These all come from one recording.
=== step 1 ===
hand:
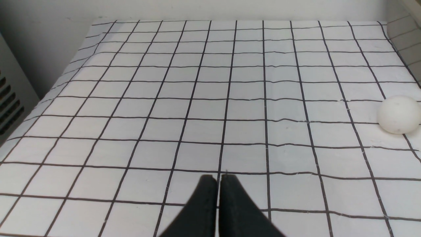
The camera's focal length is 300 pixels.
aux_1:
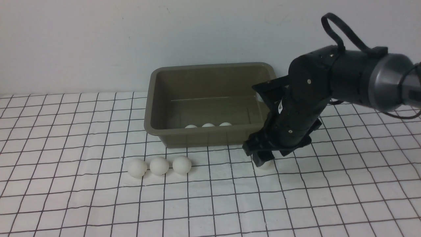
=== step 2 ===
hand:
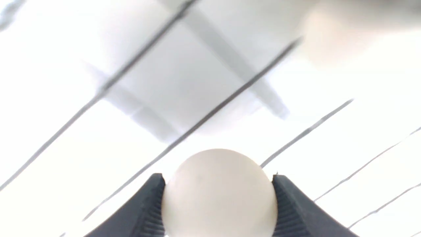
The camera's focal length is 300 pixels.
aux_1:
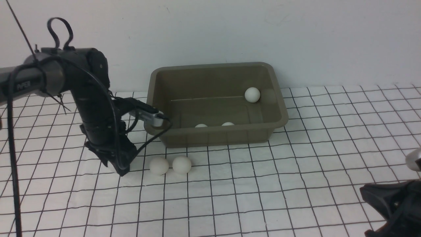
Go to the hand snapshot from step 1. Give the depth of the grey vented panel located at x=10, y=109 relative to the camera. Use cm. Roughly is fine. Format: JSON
{"estimate_cm": 61}

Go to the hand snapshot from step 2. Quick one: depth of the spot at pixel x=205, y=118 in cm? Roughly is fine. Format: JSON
{"estimate_cm": 13}

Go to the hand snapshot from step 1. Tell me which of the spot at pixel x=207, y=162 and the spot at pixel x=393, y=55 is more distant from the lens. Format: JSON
{"estimate": "spot at pixel x=393, y=55"}

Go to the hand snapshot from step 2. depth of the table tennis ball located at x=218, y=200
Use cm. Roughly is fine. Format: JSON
{"estimate_cm": 9}

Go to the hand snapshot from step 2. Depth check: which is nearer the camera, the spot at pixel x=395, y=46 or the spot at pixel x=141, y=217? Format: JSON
{"estimate": "spot at pixel x=141, y=217"}

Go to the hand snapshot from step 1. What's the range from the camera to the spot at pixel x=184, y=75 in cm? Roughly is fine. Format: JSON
{"estimate_cm": 40}

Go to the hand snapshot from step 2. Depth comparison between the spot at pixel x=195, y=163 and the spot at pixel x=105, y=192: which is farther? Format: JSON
{"estimate": "spot at pixel x=105, y=192"}

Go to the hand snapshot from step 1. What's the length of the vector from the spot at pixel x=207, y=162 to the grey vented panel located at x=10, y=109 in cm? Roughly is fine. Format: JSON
{"estimate_cm": 52}

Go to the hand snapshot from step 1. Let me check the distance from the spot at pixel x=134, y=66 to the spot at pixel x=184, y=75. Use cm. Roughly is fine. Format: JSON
{"estimate_cm": 8}

